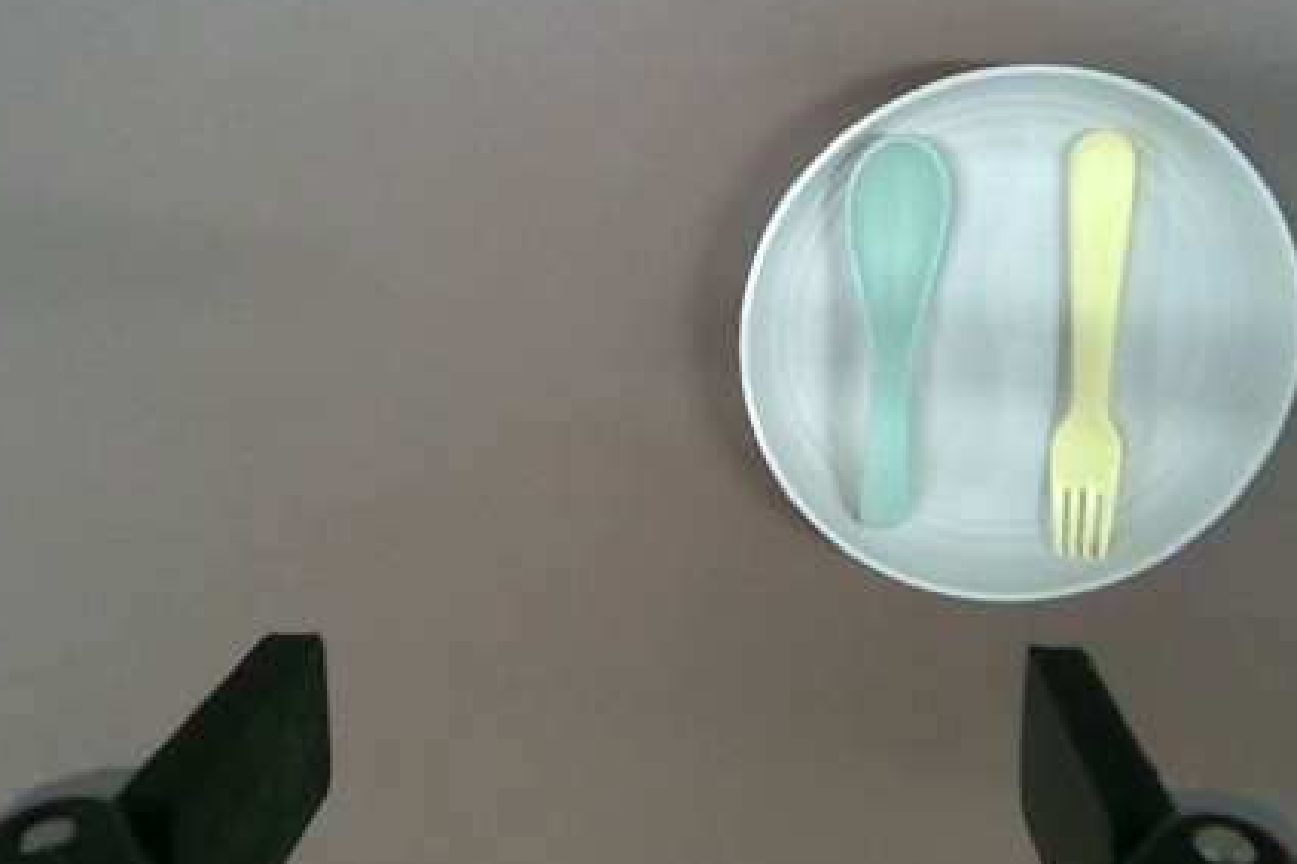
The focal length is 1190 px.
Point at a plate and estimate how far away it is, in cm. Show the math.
Pixel: (1213, 303)
Edges: (1022, 65), (1022, 599)
Apparent size = 599 - 65 = 534 px
Physical size: about 20.0 cm
Distance = focal length * physical size / apparent size = 1190 * 20.0 / 534 = 44.6 cm
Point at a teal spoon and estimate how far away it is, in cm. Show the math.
Pixel: (901, 187)
Edges: (900, 138), (900, 520)
Apparent size = 520 - 138 = 382 px
Physical size: about 14.6 cm
Distance = focal length * physical size / apparent size = 1190 * 14.6 / 382 = 45.5 cm
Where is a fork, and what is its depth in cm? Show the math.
Pixel: (1084, 462)
Edges: (1081, 557), (1102, 130)
Apparent size = sqrt((1102 - 1081)^2 + (557 - 130)^2) = 428 px
Physical size: about 16.3 cm
Distance = focal length * physical size / apparent size = 1190 * 16.3 / 428 = 45.3 cm
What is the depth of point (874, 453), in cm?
44.5
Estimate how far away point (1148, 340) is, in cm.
43.9
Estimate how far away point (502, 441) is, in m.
0.458
